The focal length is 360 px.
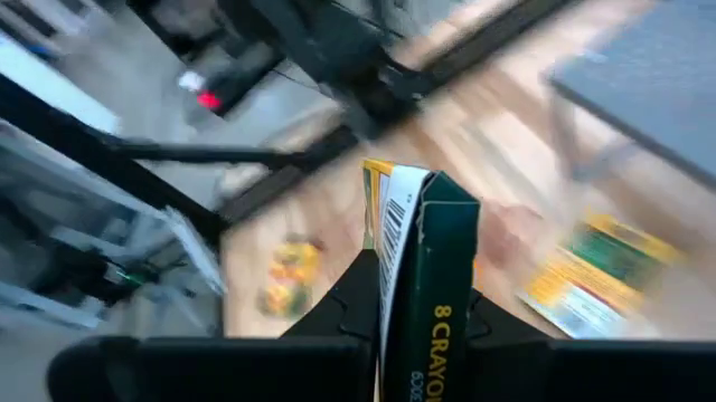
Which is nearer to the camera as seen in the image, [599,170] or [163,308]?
[599,170]

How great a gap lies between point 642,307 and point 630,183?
4.96 inches

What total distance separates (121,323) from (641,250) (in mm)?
2546

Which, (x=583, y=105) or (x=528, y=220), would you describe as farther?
(x=528, y=220)

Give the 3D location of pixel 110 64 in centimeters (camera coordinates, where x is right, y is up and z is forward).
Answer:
(-279.7, 156.2, 405.4)

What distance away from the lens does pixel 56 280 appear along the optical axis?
0.597m

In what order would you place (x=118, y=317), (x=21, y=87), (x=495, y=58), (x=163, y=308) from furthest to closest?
1. (x=118, y=317)
2. (x=163, y=308)
3. (x=495, y=58)
4. (x=21, y=87)

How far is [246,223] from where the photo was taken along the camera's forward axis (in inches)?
25.04

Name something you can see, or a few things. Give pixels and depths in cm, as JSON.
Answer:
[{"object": "crayon box", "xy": [430, 279], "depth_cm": 5.4}]

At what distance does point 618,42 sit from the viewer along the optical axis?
27.2 cm

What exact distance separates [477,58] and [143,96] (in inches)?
156.38

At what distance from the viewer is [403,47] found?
0.671 metres

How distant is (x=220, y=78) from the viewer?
0.836 metres

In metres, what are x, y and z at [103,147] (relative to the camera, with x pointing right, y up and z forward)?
(-0.341, 0.073, 0.482)

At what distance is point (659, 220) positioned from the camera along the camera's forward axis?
333mm

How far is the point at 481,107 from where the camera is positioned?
1.679 ft

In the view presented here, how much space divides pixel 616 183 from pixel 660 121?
163 millimetres

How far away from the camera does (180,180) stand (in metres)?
0.598
